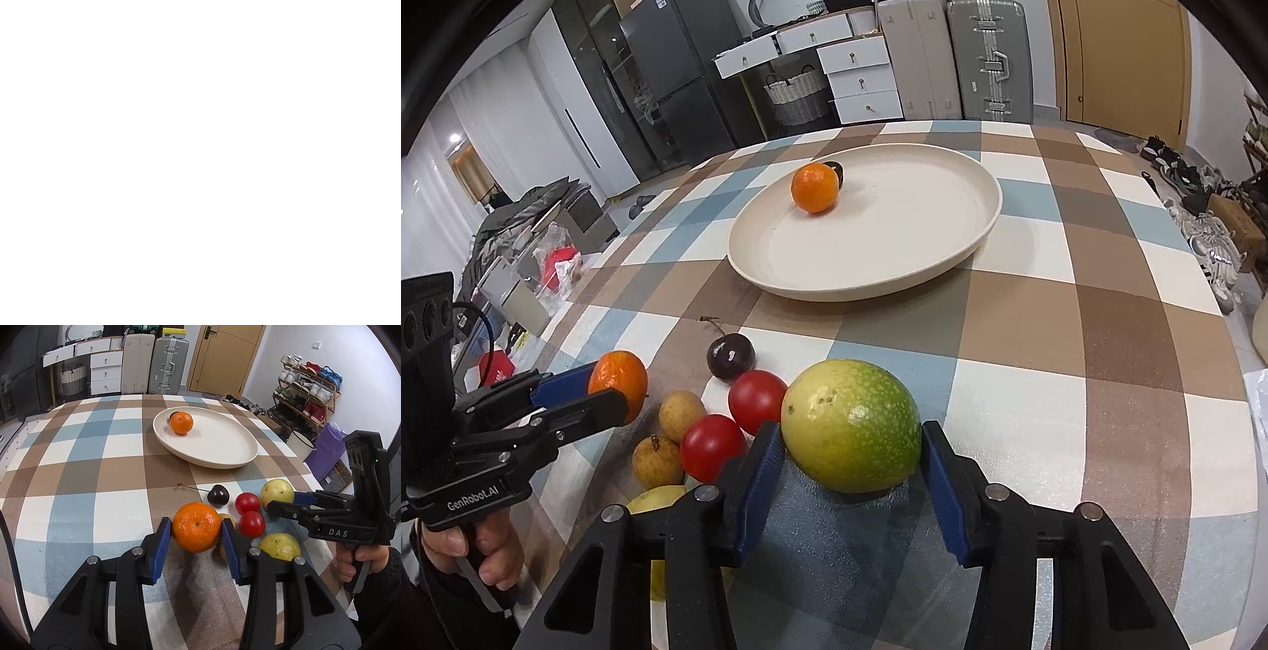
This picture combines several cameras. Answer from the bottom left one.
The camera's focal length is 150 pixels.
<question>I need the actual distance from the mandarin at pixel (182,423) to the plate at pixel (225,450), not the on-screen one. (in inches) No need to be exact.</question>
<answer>5 in</answer>
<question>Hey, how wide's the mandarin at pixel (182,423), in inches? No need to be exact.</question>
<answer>2 in</answer>
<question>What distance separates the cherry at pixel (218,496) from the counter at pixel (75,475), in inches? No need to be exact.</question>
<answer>10 in</answer>
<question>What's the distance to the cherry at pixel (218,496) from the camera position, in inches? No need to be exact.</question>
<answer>9 in</answer>
